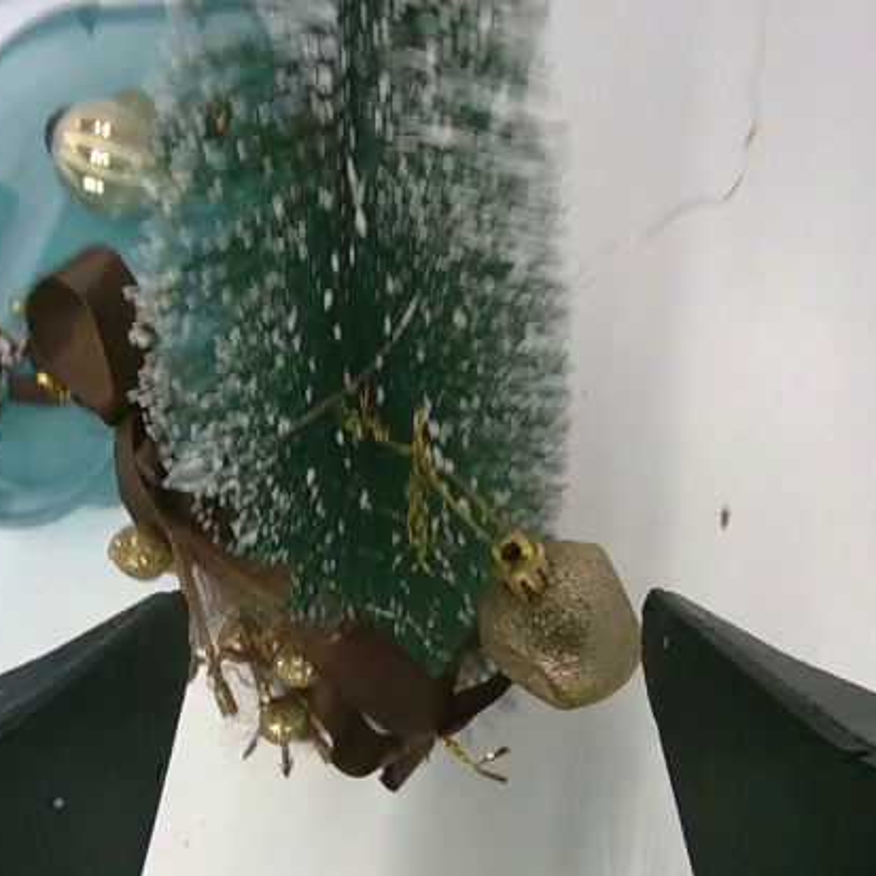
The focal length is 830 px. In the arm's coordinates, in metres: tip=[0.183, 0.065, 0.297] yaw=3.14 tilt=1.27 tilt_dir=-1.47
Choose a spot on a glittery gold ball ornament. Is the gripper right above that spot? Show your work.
Glittery gold ball ornament: pixel (563, 622)
Spot straight below the gripper: (602, 747)
Error right in the image: about 0.021 m, after correcting for the viewing angle (in raw pixels, the point is left of the landing spot)
Error up in the image: about 0.004 m
Image right, in the arm's axes = (cos(yaw), sin(yaw)) = (cos(3.14), sin(3.14)) = (-1.000, 0.002)
Image up, in the arm's axes = (-sin(yaw), cos(yaw)) = (-0.002, -1.000)
Move = error right * image right + error up * image up = 0.021 * (-1.000, 0.002) + 0.004 * (-0.002, -1.000) = (-0.021, -0.004) m
New position = tip + move = (0.183, 0.065) + (-0.021, -0.004) = (0.162, 0.061) m
Length of the move = sqrt((-0.021)^2 + (-0.004)^2) = 0.021 m
Lined up (within 0.02 m)? 0.021 >= 0.02, so no
